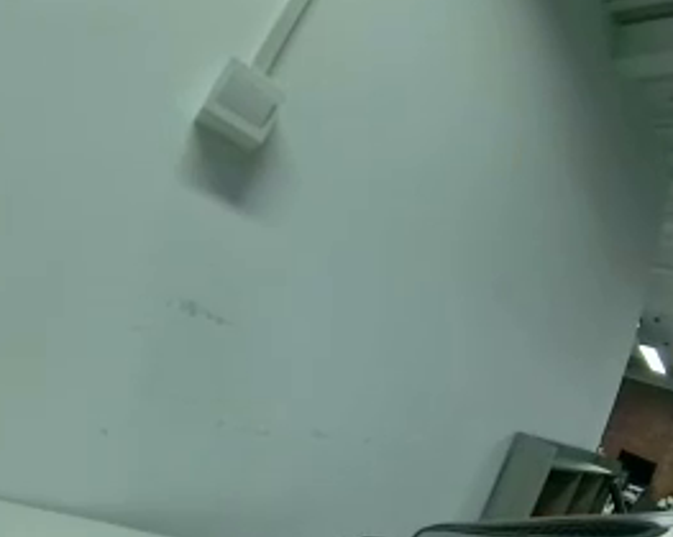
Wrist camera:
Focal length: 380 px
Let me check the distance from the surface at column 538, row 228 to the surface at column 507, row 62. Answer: The vector from the surface at column 538, row 228 to the surface at column 507, row 62 has a length of 43 centimeters.
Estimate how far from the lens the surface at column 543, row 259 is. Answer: The depth at the surface at column 543, row 259 is 100 centimeters.
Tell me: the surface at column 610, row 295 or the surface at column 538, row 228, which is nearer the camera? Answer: Of the surface at column 610, row 295 and the surface at column 538, row 228, the camera is closer to the surface at column 538, row 228.
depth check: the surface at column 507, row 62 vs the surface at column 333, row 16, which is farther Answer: Checking the surface at column 507, row 62 against the surface at column 333, row 16, the farther from the camera turns out to be the surface at column 507, row 62.
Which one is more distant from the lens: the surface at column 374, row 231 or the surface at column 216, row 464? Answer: Given the surface at column 374, row 231 and the surface at column 216, row 464, the farther one from the lens is the surface at column 374, row 231.
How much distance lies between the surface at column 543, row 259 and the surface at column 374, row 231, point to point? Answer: Going straight from the surface at column 543, row 259 to the surface at column 374, row 231 covers 60 centimeters.
